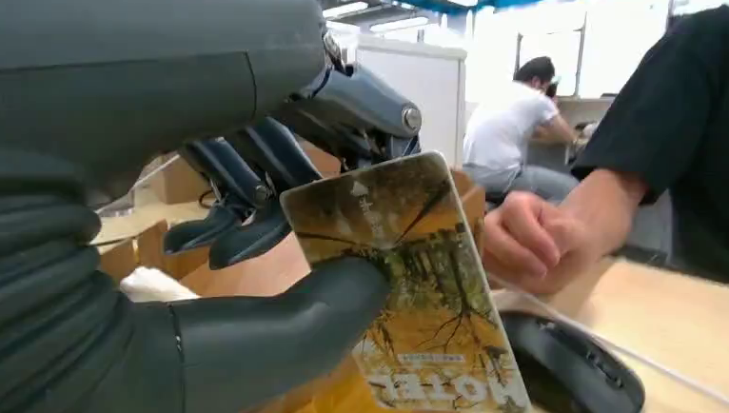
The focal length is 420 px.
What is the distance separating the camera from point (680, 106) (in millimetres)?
506

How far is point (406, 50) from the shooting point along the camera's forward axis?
1.904ft

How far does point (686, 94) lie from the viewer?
506 millimetres

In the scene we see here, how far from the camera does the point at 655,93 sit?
1.704 feet

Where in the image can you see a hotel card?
[409, 287]

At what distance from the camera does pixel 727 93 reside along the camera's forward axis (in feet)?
1.64

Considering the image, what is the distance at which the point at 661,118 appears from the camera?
50.9 centimetres

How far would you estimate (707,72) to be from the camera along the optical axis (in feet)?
1.65
